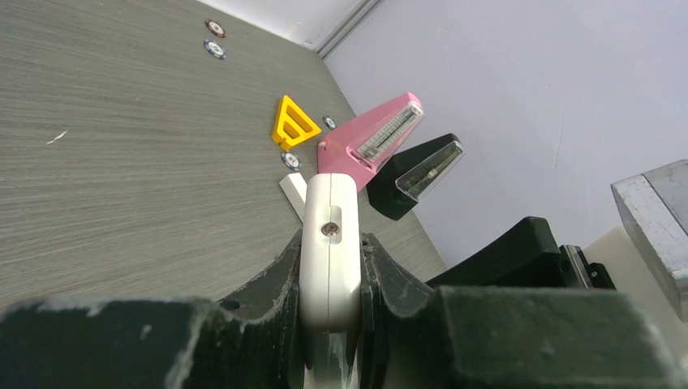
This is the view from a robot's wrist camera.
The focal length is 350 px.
### is the camera less than 40 cm away from the point at 354,94
no

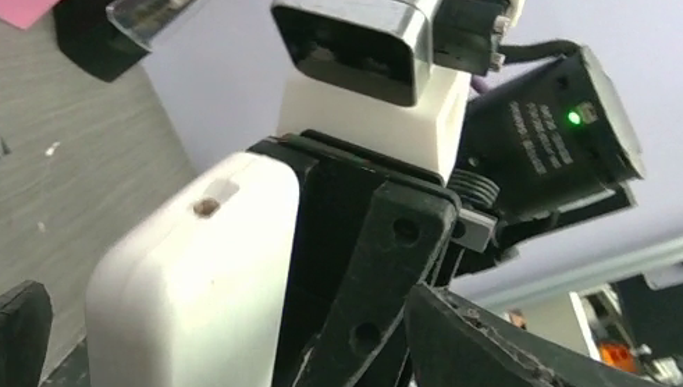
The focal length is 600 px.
### is the camera less than 100 cm away from the point at 45,142
yes

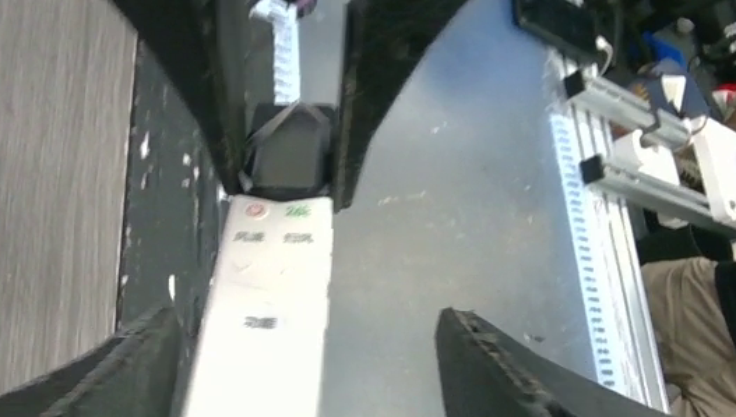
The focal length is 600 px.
### is the camera less than 100 cm away from the point at 711,147
yes

